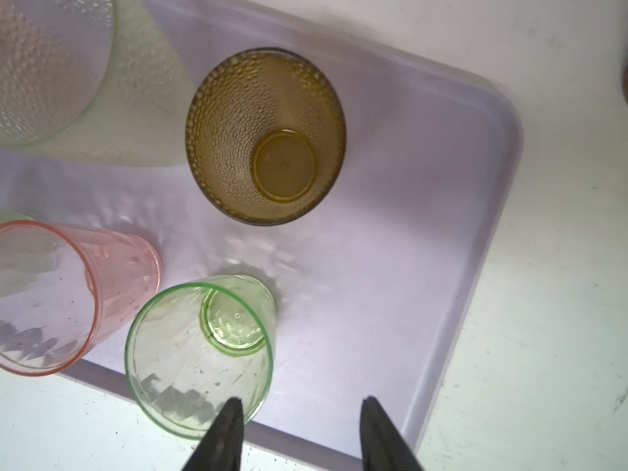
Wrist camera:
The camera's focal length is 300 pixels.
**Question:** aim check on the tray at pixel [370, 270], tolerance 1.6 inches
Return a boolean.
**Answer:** False

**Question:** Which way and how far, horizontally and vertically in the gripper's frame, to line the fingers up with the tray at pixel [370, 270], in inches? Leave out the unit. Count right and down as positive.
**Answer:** 2.0, 1.0

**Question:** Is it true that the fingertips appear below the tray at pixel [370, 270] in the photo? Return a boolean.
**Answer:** True

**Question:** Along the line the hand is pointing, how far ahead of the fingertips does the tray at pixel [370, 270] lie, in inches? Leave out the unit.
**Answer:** 4.7

